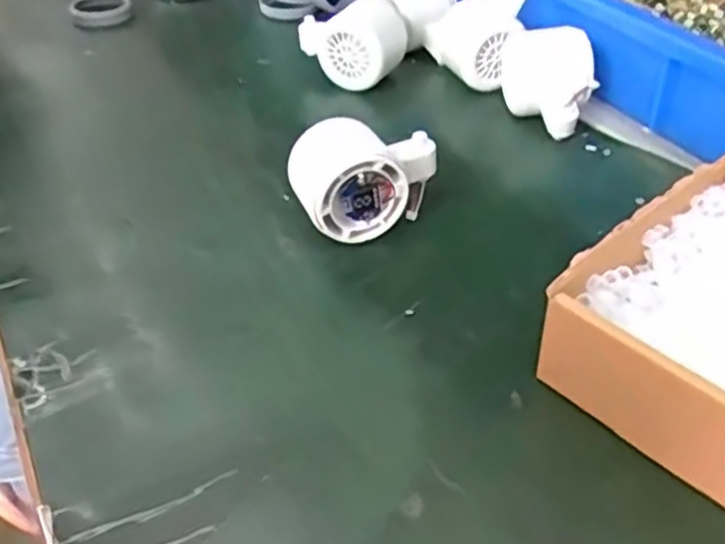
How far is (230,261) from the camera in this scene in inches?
16.19

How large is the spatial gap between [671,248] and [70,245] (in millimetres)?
325

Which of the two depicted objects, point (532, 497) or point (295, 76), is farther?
point (295, 76)

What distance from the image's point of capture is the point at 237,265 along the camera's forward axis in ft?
1.336

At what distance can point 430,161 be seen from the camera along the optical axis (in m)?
0.421

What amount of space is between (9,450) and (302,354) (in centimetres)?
33.7

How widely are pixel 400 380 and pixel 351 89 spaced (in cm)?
30.5

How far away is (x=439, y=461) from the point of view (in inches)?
11.98

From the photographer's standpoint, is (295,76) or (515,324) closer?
(515,324)

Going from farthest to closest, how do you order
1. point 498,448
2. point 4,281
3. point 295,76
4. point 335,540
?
point 295,76 → point 4,281 → point 498,448 → point 335,540

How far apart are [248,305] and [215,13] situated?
476 mm

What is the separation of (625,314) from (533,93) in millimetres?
239

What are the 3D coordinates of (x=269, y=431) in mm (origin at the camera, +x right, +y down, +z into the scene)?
(-41, 70, 317)

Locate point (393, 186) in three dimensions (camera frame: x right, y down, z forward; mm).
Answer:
(18, -48, 405)

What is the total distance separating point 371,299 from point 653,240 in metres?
0.146

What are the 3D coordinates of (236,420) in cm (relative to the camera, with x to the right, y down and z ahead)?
(-5.6, 6.6, 32.0)

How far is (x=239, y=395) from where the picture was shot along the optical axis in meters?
0.334

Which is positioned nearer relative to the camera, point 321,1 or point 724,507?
point 724,507

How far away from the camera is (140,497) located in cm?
28.9

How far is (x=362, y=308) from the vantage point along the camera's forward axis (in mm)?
382

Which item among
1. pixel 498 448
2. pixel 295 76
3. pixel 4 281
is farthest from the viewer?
pixel 295 76

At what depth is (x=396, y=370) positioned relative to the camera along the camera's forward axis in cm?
34.6

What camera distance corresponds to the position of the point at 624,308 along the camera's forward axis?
1.064 ft
